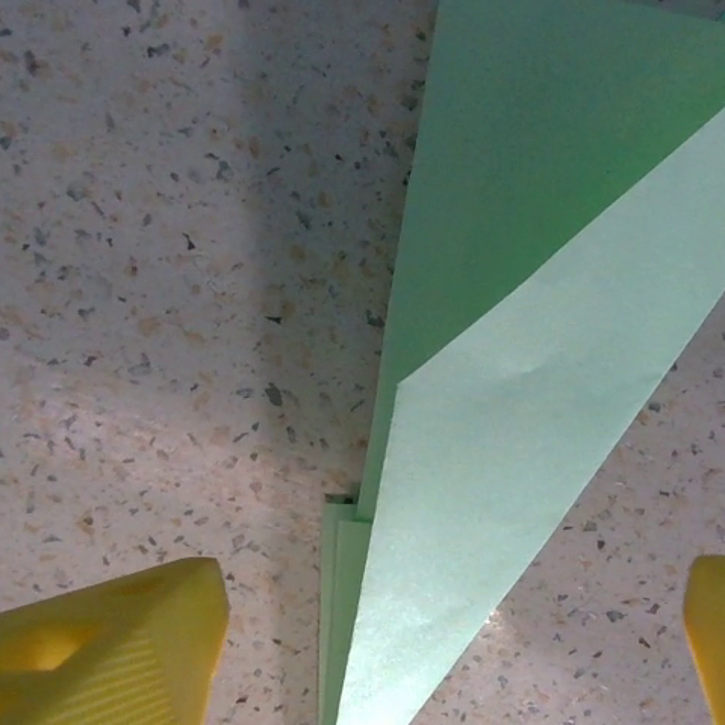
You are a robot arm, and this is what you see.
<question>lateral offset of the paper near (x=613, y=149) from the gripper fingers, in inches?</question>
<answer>1.1 inches right, more or less.</answer>
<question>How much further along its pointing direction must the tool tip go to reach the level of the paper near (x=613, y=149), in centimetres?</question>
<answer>I'd say 4.1 centimetres.</answer>
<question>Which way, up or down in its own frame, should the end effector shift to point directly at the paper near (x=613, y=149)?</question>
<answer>The gripper should go up.</answer>
